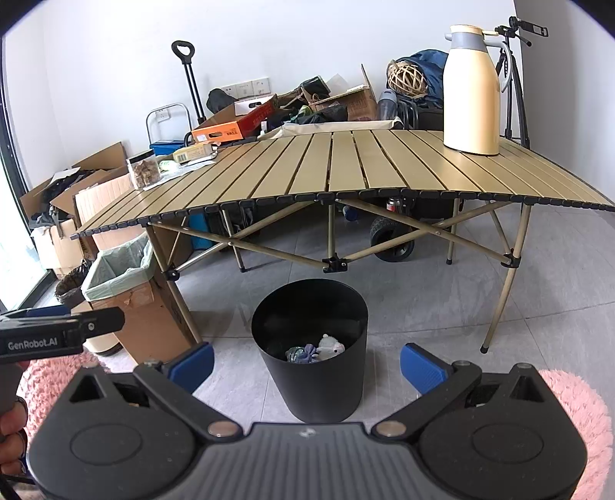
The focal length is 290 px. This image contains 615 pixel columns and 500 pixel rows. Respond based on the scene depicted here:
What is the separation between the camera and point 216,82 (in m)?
1.184

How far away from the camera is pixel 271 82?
1180 millimetres

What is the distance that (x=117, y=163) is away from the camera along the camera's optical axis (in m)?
1.422

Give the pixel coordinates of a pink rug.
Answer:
(577, 400)

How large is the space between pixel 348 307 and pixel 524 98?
4.396ft

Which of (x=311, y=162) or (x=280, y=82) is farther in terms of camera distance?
(x=280, y=82)

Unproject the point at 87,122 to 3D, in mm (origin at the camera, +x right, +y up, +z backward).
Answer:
(-1467, 1019, -1240)

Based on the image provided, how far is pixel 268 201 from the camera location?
0.414m

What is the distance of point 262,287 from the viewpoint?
1.053 meters

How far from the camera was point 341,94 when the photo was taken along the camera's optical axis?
2.728ft

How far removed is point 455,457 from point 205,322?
984 millimetres

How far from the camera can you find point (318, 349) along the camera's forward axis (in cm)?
66.4

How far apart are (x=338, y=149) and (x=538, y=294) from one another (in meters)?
0.867

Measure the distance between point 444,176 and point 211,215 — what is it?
1048 millimetres

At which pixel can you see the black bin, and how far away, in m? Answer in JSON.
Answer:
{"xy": [311, 369], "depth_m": 0.455}

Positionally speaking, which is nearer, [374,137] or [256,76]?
[374,137]

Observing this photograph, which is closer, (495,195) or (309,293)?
(495,195)

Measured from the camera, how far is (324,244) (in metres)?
1.238

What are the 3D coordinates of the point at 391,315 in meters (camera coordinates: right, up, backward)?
(0.252, -0.118, -0.857)
